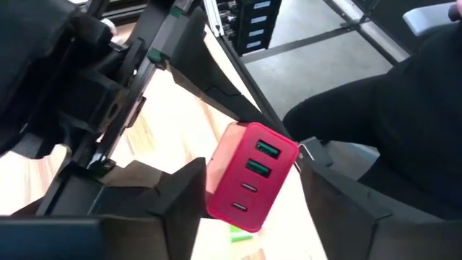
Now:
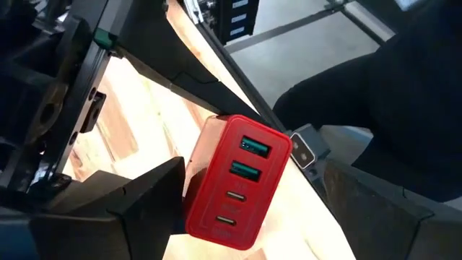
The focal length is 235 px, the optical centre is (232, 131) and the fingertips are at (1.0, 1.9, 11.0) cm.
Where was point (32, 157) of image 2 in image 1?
[92, 143]
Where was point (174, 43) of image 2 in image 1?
[208, 62]
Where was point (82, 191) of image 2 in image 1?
[124, 175]
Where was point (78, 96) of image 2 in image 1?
[130, 98]
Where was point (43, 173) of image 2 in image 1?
[98, 156]
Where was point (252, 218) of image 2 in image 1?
[260, 207]
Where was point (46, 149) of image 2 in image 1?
[103, 138]
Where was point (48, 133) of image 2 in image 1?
[109, 125]
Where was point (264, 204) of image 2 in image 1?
[271, 196]
